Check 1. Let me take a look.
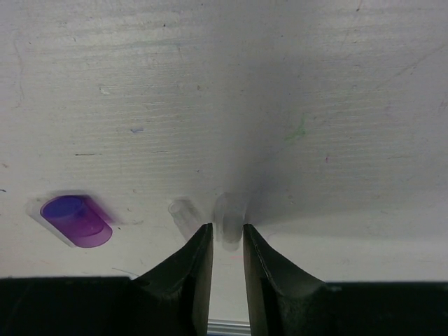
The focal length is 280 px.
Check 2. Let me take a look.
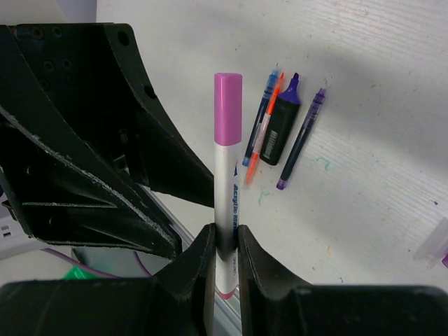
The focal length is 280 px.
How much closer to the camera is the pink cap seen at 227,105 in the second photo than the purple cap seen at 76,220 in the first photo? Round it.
1 in
